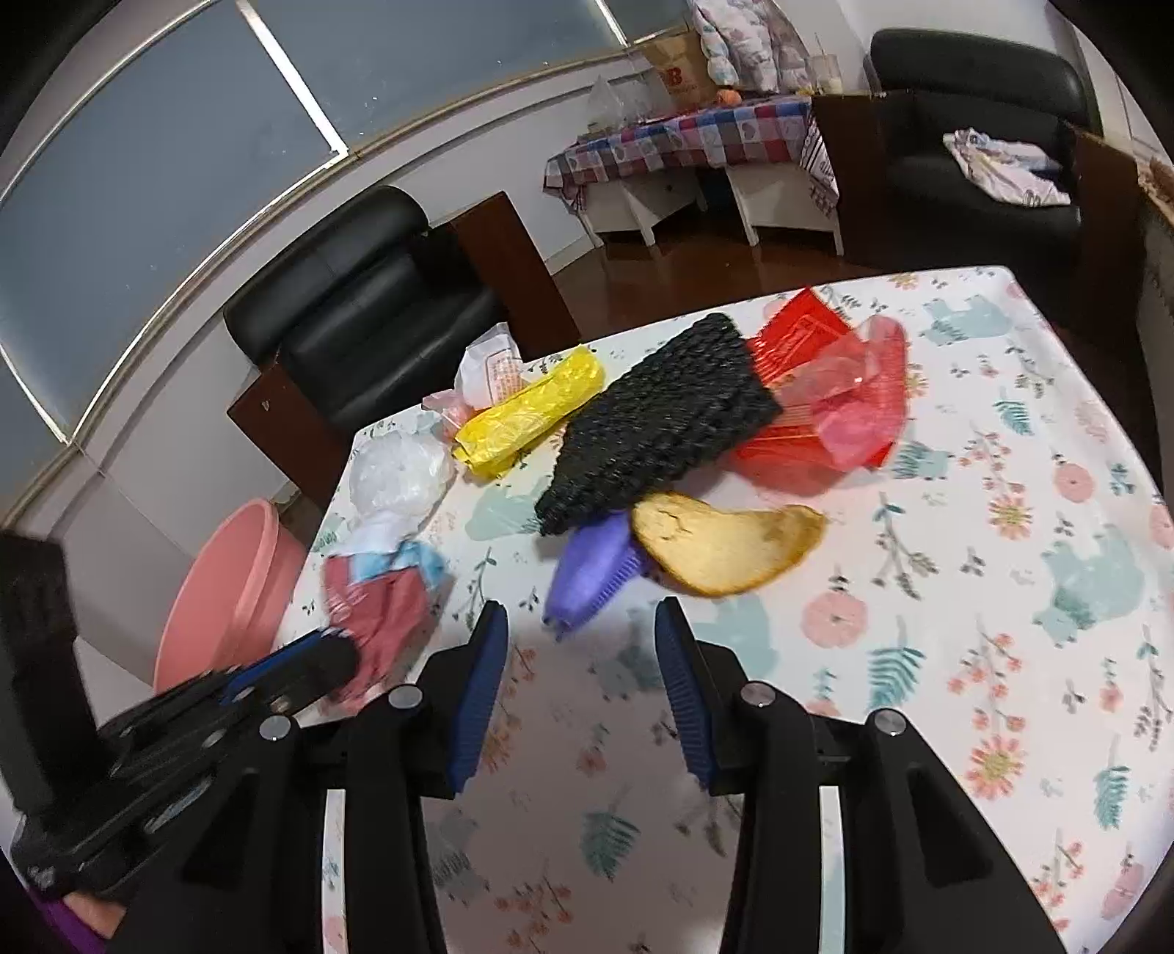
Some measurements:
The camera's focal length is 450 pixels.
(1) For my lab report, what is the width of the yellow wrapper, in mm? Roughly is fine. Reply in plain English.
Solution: 27 millimetres or so.
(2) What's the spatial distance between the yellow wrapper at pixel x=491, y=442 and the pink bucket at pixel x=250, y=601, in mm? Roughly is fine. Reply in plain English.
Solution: It comes to 199 millimetres.
